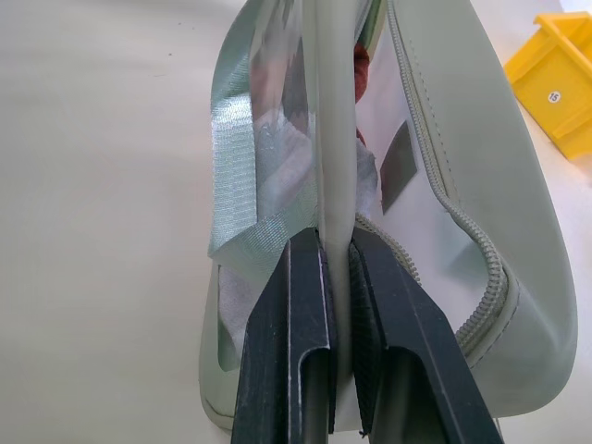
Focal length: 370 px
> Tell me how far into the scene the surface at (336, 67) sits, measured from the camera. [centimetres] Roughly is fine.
It's 8 cm away.
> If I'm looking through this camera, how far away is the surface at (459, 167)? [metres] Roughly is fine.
It's 0.10 m away.
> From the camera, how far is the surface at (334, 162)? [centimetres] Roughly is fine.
Approximately 8 cm.
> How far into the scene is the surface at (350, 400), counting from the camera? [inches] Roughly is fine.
About 3 in from the camera.
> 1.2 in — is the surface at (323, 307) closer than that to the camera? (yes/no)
no
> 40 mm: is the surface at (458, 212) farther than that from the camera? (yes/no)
yes
